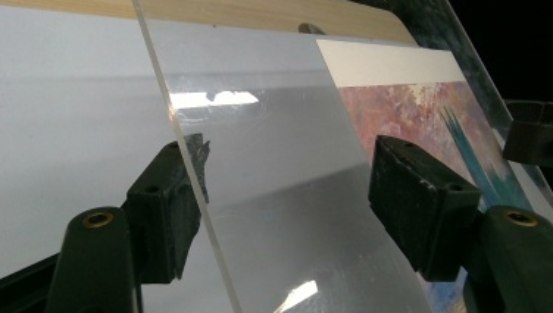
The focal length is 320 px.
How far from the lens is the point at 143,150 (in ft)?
0.555

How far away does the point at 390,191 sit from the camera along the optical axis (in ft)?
0.309

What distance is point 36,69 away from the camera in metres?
0.159

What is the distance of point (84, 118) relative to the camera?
0.527 feet

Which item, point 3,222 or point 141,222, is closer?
point 141,222

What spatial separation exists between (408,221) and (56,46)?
0.635 ft

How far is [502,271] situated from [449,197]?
18 millimetres

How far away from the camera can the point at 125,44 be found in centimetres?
19.5

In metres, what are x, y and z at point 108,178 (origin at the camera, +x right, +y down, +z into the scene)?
(-0.082, 0.011, 0.153)

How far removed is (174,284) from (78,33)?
5.98 inches

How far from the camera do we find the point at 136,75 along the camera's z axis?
18.9 centimetres

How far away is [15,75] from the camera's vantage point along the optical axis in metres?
0.152

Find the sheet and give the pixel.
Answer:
[286,160]

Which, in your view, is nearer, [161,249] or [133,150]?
[161,249]

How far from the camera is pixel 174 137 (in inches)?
7.20

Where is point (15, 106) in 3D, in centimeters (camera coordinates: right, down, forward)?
(-12.3, -2.4, 14.6)

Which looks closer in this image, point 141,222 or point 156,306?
point 141,222

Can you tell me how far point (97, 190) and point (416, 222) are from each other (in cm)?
13.7
